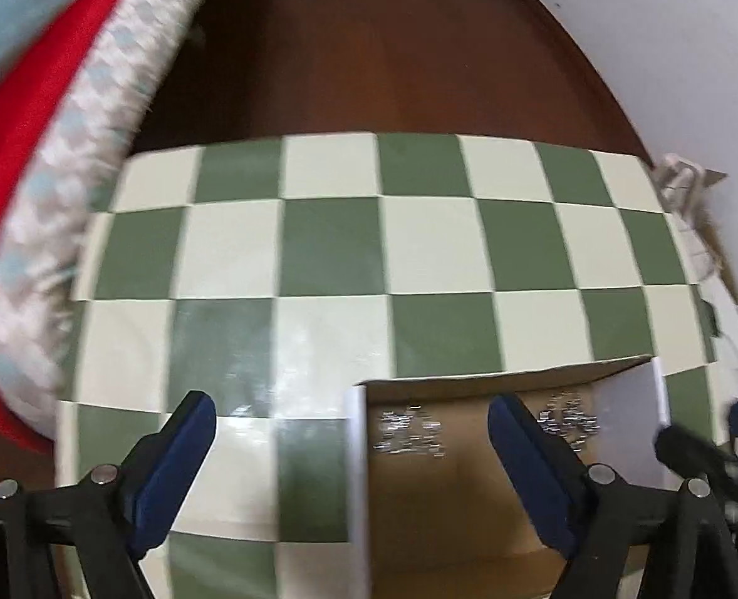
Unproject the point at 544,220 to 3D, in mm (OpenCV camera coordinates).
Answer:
(141, -62, 281)

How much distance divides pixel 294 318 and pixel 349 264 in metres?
0.052

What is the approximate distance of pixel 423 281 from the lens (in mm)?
255

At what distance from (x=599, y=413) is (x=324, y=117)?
2.886 feet

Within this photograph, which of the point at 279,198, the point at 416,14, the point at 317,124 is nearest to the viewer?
the point at 279,198

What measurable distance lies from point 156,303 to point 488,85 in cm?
109.4

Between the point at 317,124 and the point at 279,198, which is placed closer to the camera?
the point at 279,198

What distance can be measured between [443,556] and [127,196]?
353 millimetres

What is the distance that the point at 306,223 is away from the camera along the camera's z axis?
26.5 cm

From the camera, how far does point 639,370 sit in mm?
185

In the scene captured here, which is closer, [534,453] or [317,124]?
[534,453]

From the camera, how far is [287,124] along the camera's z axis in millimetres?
859

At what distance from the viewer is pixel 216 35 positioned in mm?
1008

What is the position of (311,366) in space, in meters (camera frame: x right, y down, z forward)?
(-0.035, 0.041, 0.231)

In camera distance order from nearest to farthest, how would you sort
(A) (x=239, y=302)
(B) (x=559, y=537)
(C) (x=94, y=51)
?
(B) (x=559, y=537) < (A) (x=239, y=302) < (C) (x=94, y=51)

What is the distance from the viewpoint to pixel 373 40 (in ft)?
3.339

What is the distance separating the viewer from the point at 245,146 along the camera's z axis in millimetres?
288

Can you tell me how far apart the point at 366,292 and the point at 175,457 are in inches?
7.13

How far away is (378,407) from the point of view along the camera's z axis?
0.725 feet

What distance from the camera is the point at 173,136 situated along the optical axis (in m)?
0.831

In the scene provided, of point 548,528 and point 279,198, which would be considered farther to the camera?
point 279,198

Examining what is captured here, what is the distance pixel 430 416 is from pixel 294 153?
0.221 metres

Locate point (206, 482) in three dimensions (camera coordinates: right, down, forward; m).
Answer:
(-0.097, 0.112, 0.200)
